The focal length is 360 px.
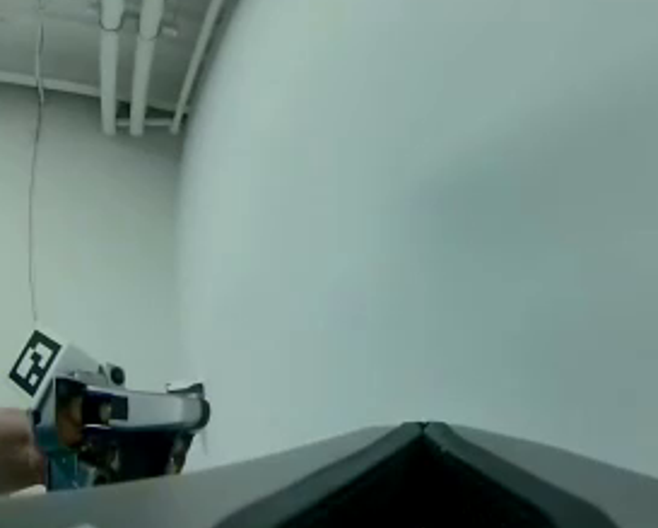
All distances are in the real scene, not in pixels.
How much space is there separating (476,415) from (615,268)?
0.132 metres

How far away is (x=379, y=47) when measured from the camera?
13.75 inches

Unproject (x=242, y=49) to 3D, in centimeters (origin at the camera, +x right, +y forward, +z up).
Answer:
(-28.8, 103.0, 63.2)

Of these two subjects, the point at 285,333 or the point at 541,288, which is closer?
the point at 541,288

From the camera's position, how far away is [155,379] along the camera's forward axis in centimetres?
194.3

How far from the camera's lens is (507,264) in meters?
0.200

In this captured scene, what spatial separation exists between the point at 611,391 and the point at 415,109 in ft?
0.842

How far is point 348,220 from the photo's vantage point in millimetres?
375

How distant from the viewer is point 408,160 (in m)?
0.292

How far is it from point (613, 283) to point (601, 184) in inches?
2.06

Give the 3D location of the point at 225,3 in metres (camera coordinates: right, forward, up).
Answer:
(-0.491, 1.365, 1.061)

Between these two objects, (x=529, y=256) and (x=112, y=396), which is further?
(x=112, y=396)

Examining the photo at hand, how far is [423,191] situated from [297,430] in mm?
359

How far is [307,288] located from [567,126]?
346 mm

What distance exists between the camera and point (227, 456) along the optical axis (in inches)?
33.98

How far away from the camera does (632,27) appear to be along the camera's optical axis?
125 mm

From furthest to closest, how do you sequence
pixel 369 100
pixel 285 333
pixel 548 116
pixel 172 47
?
pixel 172 47, pixel 285 333, pixel 369 100, pixel 548 116

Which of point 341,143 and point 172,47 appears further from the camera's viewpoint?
point 172,47

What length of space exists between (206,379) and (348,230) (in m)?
0.908

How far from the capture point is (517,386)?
7.42 inches

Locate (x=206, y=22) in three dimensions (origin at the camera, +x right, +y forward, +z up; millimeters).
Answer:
(-567, 1399, 986)

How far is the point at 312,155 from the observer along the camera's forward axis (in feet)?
1.550

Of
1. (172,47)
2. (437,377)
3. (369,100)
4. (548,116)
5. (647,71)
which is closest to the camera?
(647,71)
